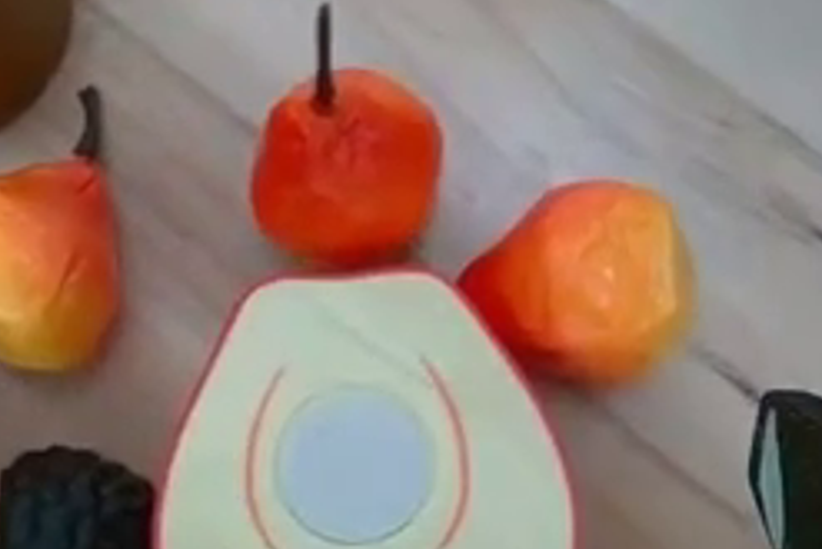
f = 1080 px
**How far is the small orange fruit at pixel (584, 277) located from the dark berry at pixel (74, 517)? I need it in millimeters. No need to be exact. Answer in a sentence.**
The Euclidean distance from the small orange fruit to the dark berry measures 81 mm.

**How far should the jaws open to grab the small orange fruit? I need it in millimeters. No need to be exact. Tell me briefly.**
The small orange fruit is roughly 29 mm across.

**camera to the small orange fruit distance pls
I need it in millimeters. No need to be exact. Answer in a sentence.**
The distance from the camera to the small orange fruit is 146 mm.

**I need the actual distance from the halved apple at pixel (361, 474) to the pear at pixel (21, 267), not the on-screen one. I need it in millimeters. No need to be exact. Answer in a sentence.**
The distance from the halved apple to the pear is 58 mm.

